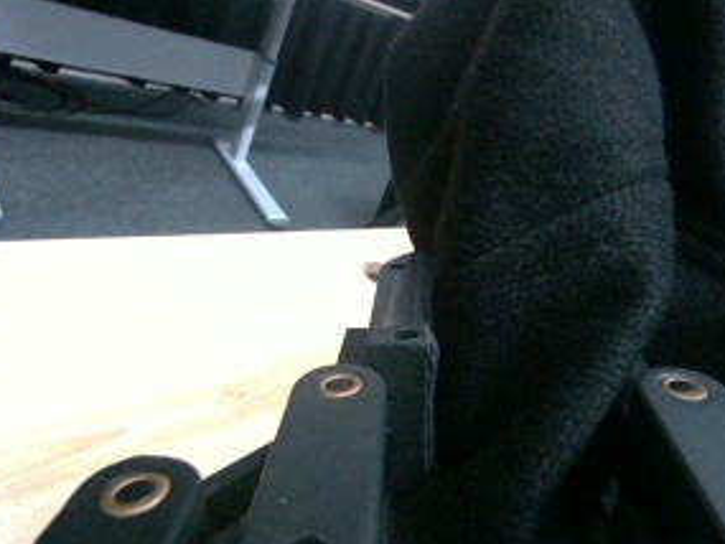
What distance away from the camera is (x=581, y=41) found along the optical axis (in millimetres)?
78

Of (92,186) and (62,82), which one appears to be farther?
(62,82)

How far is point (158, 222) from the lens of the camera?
5.172 ft

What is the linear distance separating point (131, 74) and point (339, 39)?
3.226 ft

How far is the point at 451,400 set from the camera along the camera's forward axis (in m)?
0.08

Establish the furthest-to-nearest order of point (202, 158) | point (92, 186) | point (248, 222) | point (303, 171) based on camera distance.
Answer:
1. point (303, 171)
2. point (202, 158)
3. point (248, 222)
4. point (92, 186)

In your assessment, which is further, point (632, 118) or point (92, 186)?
point (92, 186)

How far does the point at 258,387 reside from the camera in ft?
1.42

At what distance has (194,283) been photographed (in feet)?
1.64

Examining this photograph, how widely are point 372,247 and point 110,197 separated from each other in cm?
115.4

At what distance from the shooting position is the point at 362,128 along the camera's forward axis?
2825 mm

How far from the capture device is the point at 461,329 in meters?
0.08

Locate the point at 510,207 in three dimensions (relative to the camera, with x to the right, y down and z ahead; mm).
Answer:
(21, -9, 78)

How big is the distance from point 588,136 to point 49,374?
15.28 inches

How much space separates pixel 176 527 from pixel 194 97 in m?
2.46

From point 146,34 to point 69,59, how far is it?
0.681 ft

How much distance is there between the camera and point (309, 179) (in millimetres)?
2142

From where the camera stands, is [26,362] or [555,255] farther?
[26,362]

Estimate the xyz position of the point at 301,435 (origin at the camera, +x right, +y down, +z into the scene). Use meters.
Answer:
(-0.007, 0.019, 0.064)

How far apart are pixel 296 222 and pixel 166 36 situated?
64.2 cm

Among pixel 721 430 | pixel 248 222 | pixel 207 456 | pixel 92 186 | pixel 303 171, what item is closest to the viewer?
pixel 721 430

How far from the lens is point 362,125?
273.5cm

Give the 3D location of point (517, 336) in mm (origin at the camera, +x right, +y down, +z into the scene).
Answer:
(22, 9, 77)
